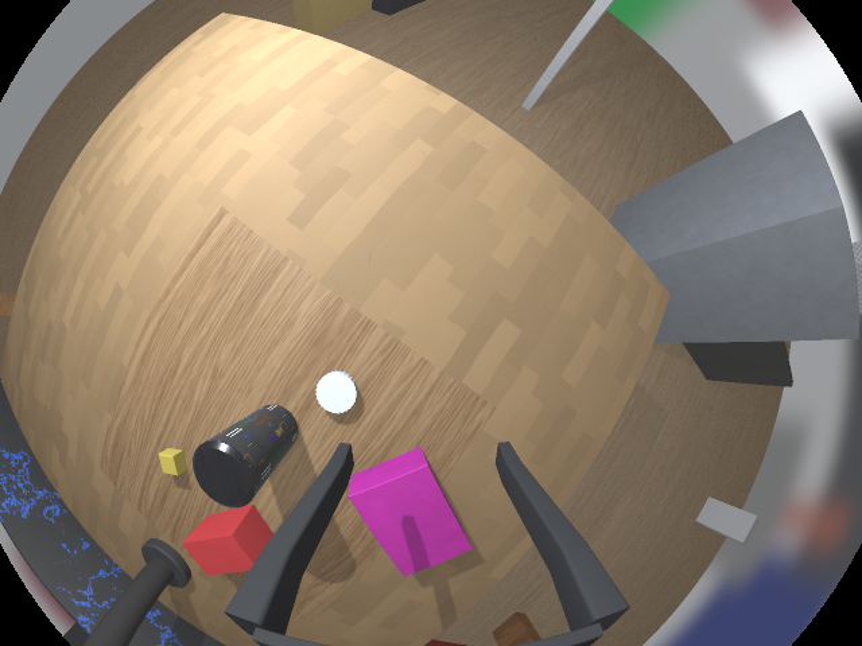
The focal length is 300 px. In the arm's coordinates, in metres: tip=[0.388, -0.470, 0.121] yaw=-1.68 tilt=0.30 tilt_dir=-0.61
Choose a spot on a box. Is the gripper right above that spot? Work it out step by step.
Box: pixel (408, 512)
Where the gripper would land: (405, 408)
Gap right in the image ≈ -0.003 m
Gap up in the image ≈ -0.097 m
Image right, in the arm's axes = (cos(yaw), sin(yaw)) = (cos(-1.68), sin(-1.68)) = (-0.109, -0.994)
Image up, in the arm's axes = (-sin(yaw), cos(yaw)) = (0.994, -0.109)
Move = gap right * image right + gap up * image up = -0.003 * (-0.109, -0.994) + (-0.097) * (0.994, -0.109) = (-0.096, 0.014) m
New position = tip + move = (0.388, -0.470) + (-0.096, 0.014) = (0.292, -0.456) m
Distance to move = sqrt((-0.096)^2 + 0.014^2) = 0.097 m
Lined up (within 0.02 m)? 0.097 >= 0.02, so no
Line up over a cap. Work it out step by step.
Cap: pixel (337, 392)
Where the gripper would land: (405, 408)
Gap right in the image ≈ -0.069 m
Gap up in the image ≈ 0.021 m
Image right, in the arm's axes = (cos(yaw), sin(yaw)) = (cos(-1.68), sin(-1.68)) = (-0.109, -0.994)
Image up, in the arm's axes = (-sin(yaw), cos(yaw)) = (0.994, -0.109)
Move = gap right * image right + gap up * image up = -0.069 * (-0.109, -0.994) + 0.021 * (0.994, -0.109) = (0.028, 0.066) m
New position = tip + move = (0.388, -0.470) + (0.028, 0.066) = (0.416, -0.404) m
Distance to move = sqrt(0.028^2 + 0.066^2) = 0.072 m
Lined up before moving (within 0.02 m)? 0.072 >= 0.02, so no
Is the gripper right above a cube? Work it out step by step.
Cube: pixel (173, 462)
Where the gripper would land: (405, 408)
Gap right in the image ≈ -0.281 m
Gap up in the image ≈ -0.074 m
Image right, in the arm's axes = (cos(yaw), sin(yaw)) = (cos(-1.68), sin(-1.68)) = (-0.109, -0.994)
Image up, in the arm's axes = (-sin(yaw), cos(yaw)) = (0.994, -0.109)
Move = gap right * image right + gap up * image up = -0.281 * (-0.109, -0.994) + (-0.074) * (0.994, -0.109) = (-0.043, 0.287) m
New position = tip + move = (0.388, -0.470) + (-0.043, 0.287) = (0.345, -0.183) m
Distance to move = sqrt((-0.043)^2 + 0.287^2) = 0.290 m
Lined up (within 0.02 m)? 0.290 >= 0.02, so no
